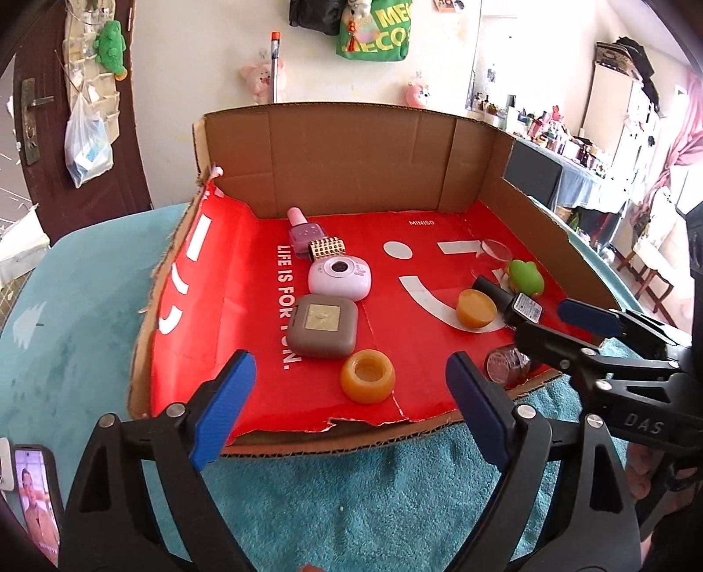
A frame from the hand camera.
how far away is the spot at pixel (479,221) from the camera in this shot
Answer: The camera is separated from the spot at pixel (479,221) by 34.1cm.
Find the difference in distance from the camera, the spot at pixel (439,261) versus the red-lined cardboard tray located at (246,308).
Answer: From the viewpoint, the spot at pixel (439,261) is farther than the red-lined cardboard tray located at (246,308) by approximately 7.7cm.
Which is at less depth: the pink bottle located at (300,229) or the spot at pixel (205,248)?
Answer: In the comparison between the pink bottle located at (300,229) and the spot at pixel (205,248), the closer to the camera is the spot at pixel (205,248).
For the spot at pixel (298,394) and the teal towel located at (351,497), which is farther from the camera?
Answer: When the spot at pixel (298,394) and the teal towel located at (351,497) are compared by camera distance, the farther is the spot at pixel (298,394).
